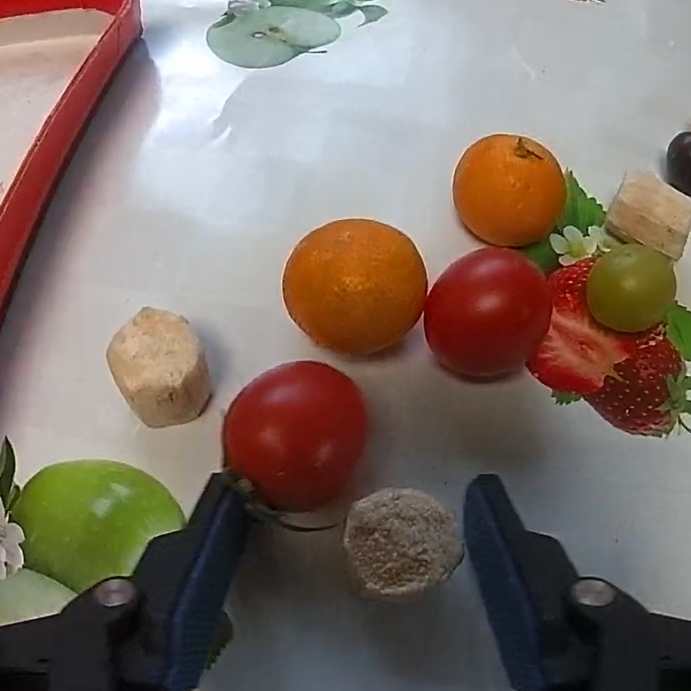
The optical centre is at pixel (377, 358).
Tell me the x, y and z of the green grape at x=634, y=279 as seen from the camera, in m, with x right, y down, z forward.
(0.078, -0.019, 0.137)

